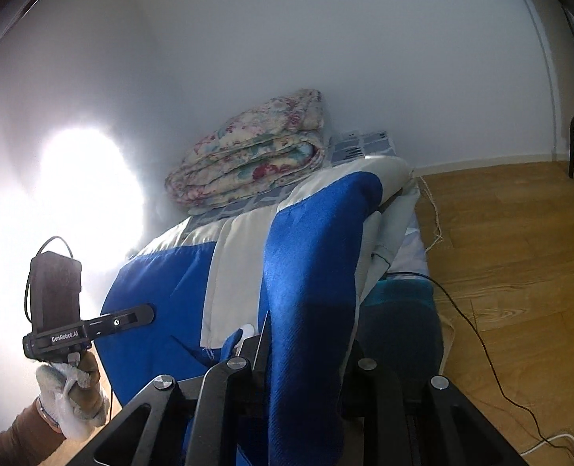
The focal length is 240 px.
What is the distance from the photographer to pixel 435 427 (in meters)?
0.042

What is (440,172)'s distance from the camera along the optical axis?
1.084 m

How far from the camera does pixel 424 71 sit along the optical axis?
828 millimetres

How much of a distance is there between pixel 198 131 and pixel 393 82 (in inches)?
43.47

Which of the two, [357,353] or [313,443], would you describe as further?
[357,353]

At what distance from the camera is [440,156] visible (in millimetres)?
1052

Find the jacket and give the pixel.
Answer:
(307,263)

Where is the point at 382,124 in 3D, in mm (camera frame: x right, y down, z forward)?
(467, -546, 1062)

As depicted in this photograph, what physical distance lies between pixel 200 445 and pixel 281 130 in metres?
0.807

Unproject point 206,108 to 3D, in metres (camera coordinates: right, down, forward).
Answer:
(-0.470, -0.722, 1.222)

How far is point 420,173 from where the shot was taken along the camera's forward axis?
3.711 feet

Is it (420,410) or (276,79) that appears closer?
(420,410)

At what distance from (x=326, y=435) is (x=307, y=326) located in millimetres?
39

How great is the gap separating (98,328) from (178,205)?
0.959 m

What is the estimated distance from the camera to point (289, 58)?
0.977 metres

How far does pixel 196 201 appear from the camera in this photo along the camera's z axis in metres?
1.022

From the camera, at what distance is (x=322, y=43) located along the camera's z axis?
892 millimetres

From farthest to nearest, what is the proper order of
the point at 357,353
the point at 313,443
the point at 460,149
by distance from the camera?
the point at 460,149 → the point at 357,353 → the point at 313,443
